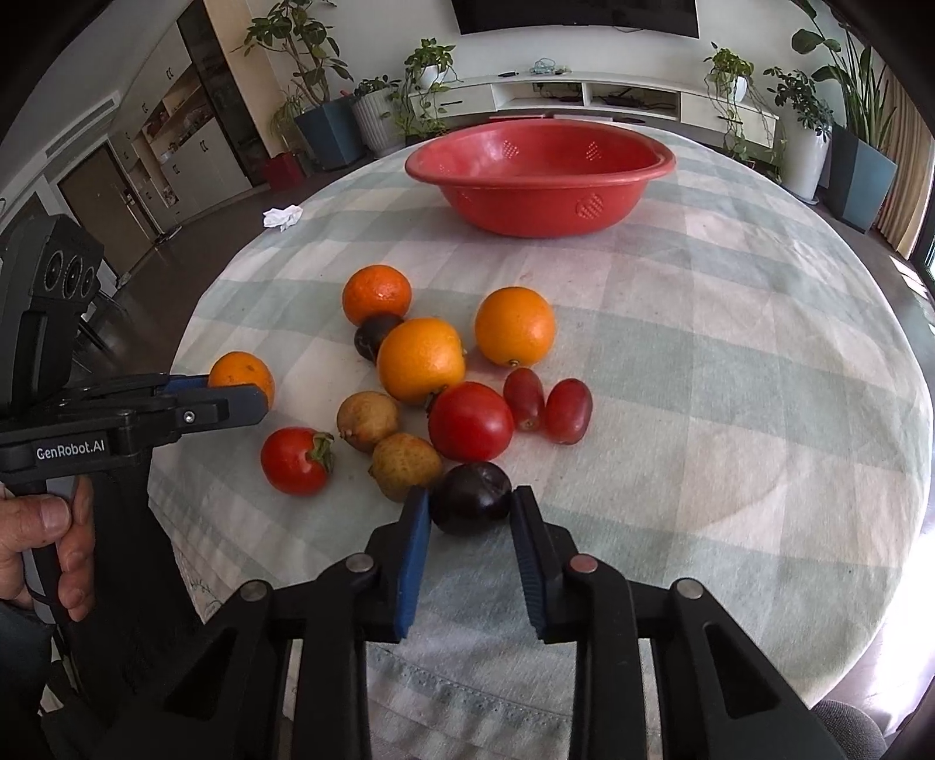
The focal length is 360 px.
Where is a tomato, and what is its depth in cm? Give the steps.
Pixel: (468, 418)
Edge pixels: (427, 424), (512, 418)
Size in the image = √((512 - 427)² + (424 - 418)²) = 85 px
Real size ≈ 3.2 cm
Distance = focal length · real size / size in the image = 360 · 3.2 / 85 = 13.6 cm
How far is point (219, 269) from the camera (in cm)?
165.0
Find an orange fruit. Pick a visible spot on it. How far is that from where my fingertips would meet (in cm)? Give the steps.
Where the fingertips would meet: pixel (471, 505), depth ≈ 12.9 cm
Orange fruit: pixel (420, 357), depth ≈ 14.4 cm
Forward = object depth - fingertip depth = 14.4 - 12.9 = 1.5 cm
Right of the fingertips ≈ -2.1 cm
Down from the fingertips ≈ -5.6 cm
Total distance = √(forward² + right² + down²) = √(1.5² + (-2.1)² + (-5.6)²) = 6.2 cm
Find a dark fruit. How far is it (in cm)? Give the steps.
Pixel: (468, 502)
Edge pixels: (470, 463), (470, 535)
Size in the image = 535 - 463 = 72 px
Real size ≈ 2.4 cm
Distance = focal length · real size / size in the image = 360 · 2.4 / 72 = 12.0 cm
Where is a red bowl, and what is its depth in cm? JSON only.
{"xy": [563, 188], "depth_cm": 15.4}
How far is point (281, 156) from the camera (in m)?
1.910
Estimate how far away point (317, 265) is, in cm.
26.8
